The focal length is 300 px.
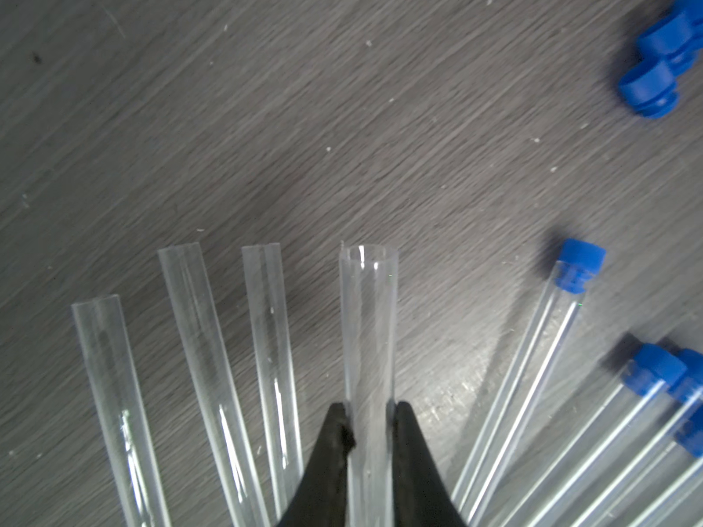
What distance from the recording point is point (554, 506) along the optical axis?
0.145 metres

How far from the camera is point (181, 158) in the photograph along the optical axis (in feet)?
0.427

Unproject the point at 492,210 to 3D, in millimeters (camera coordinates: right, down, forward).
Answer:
(64, -22, 130)

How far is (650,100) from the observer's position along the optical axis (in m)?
0.115

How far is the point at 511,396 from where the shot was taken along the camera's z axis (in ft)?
0.457

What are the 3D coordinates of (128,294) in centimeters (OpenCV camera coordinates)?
(-10.1, 1.3, 13.7)

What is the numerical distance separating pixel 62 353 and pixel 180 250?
0.072 m

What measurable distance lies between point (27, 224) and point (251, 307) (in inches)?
4.09

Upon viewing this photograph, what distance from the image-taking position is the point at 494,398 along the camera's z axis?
0.139 m

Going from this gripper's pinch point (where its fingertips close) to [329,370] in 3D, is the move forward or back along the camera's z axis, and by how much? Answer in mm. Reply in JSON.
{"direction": "forward", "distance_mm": 43}

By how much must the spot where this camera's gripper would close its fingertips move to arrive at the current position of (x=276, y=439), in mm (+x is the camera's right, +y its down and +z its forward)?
(-39, 30, 47)

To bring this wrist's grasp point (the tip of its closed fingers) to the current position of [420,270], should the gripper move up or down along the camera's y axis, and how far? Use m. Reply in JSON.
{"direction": "up", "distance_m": 0.046}

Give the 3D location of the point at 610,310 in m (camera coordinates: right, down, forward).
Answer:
(0.121, 0.021, 0.134)

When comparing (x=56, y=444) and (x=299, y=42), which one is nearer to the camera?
(x=299, y=42)

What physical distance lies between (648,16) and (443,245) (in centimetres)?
12.6

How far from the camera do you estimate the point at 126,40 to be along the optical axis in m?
0.125

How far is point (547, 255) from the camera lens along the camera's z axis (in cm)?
13.2

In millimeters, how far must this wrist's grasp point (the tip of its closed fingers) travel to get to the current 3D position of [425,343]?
54

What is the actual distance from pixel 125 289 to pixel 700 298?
0.265 m

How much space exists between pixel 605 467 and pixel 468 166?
15.4 cm

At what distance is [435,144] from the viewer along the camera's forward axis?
0.418 feet

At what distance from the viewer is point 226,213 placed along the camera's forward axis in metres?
0.132

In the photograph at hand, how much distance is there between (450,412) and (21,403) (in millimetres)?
201
